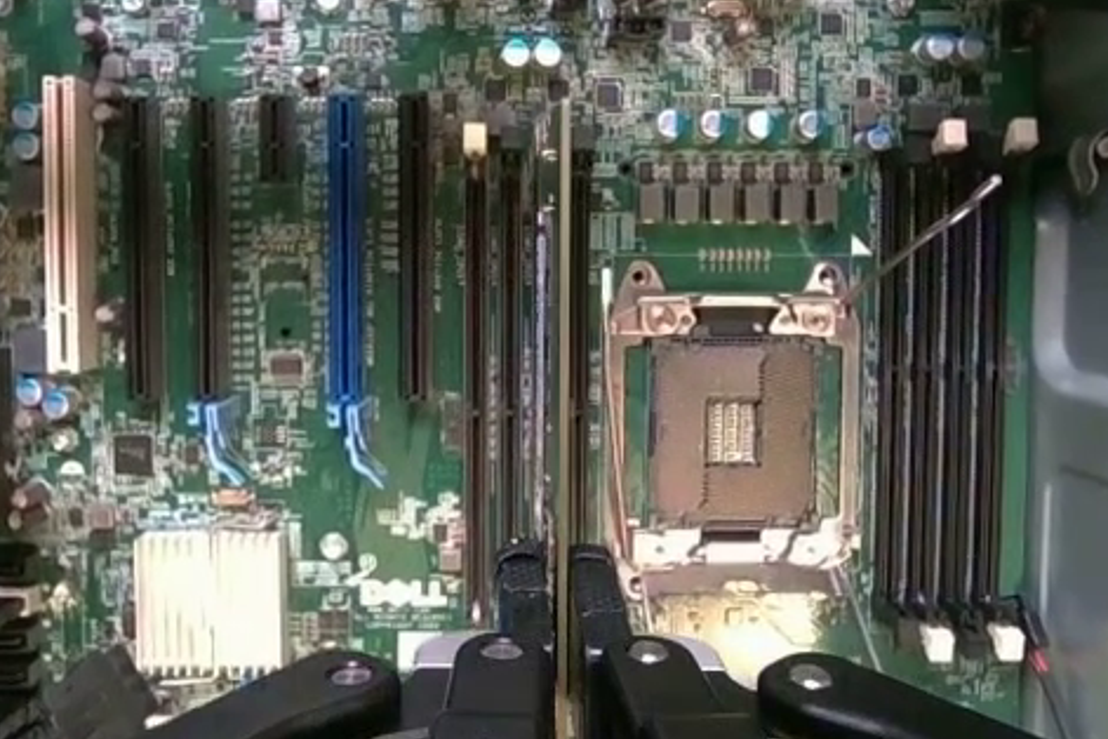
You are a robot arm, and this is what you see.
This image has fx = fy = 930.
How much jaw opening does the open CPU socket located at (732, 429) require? About 76 mm across.
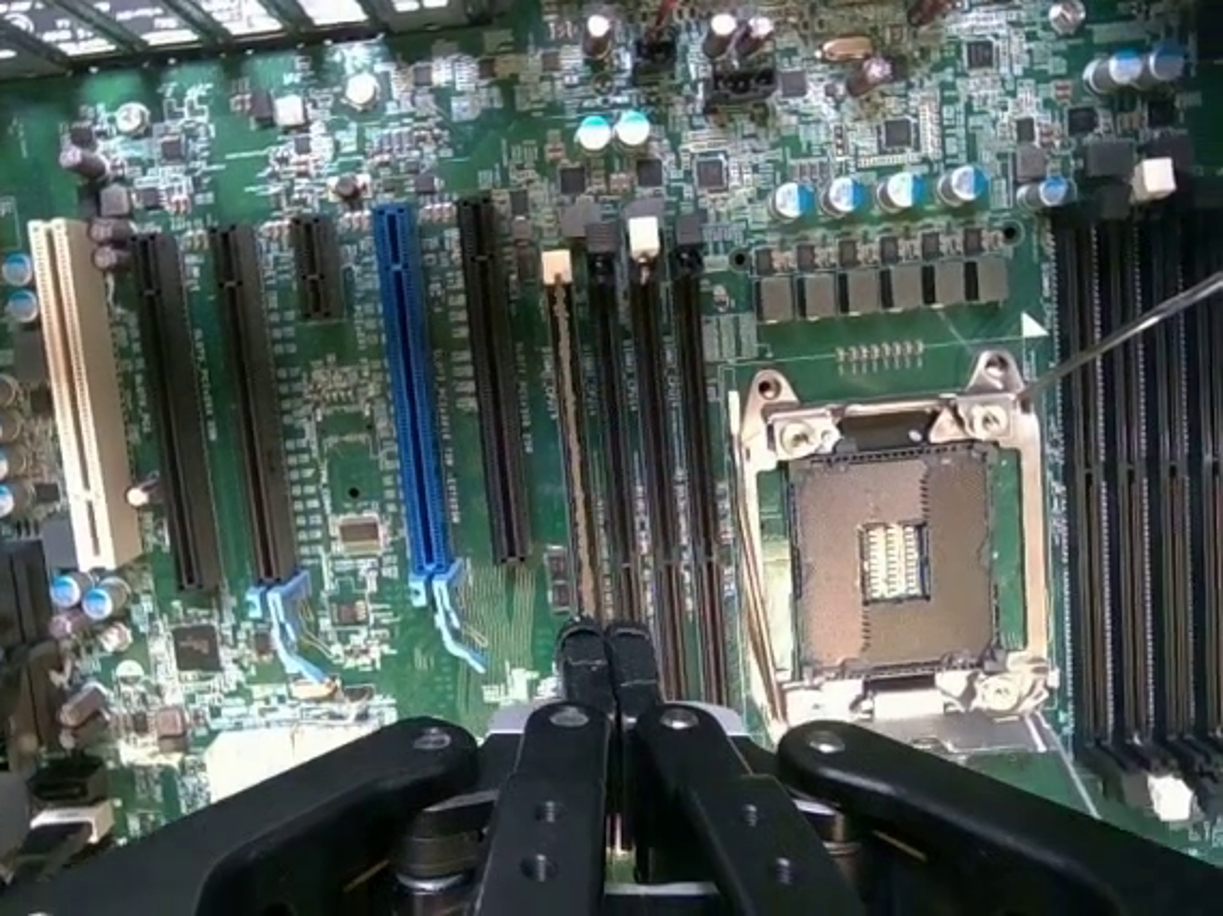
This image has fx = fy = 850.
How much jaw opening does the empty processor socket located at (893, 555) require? About 48 mm across.
